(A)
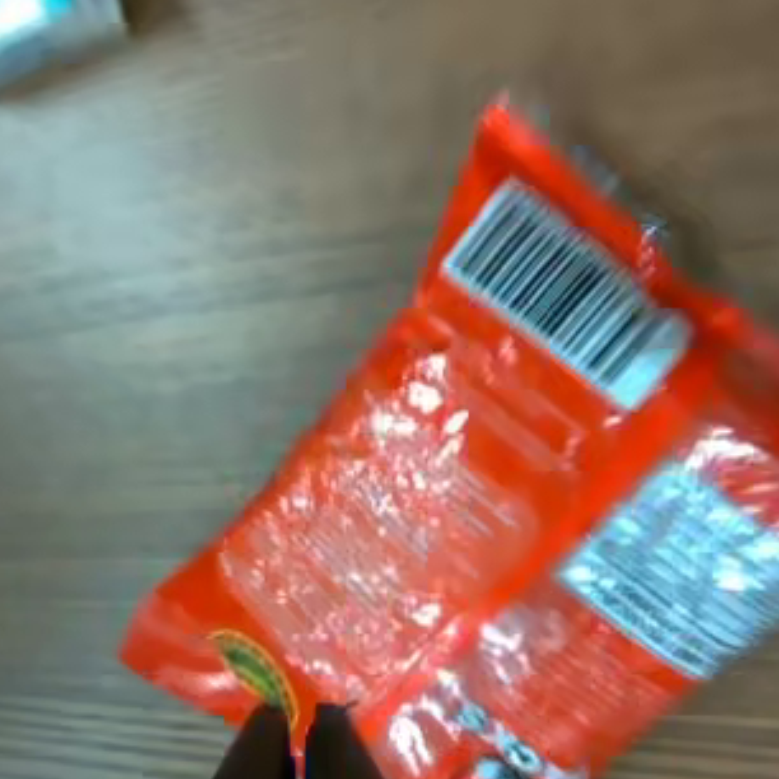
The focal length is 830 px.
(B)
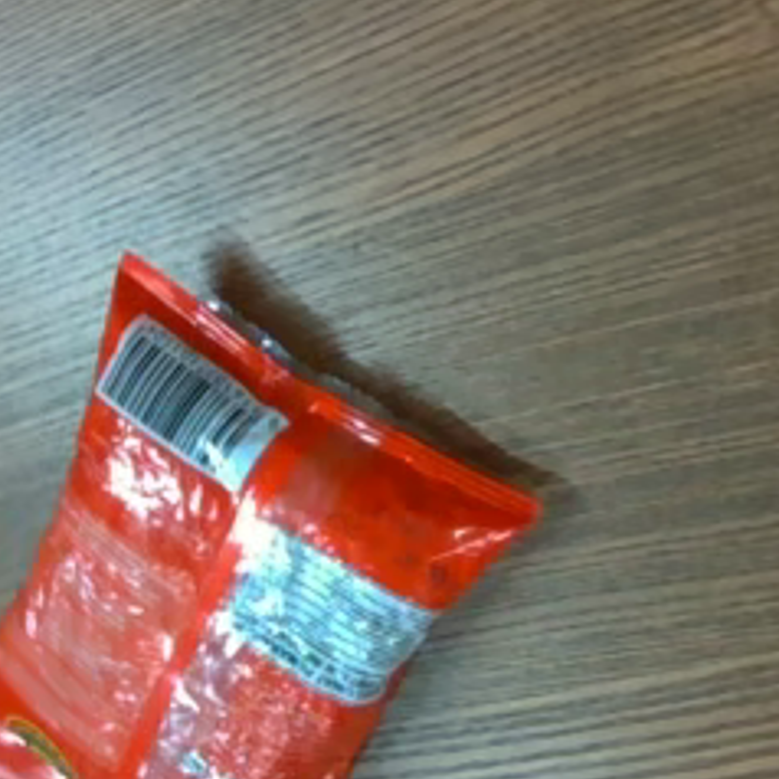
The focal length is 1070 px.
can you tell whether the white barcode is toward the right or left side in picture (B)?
left
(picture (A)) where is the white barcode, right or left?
right
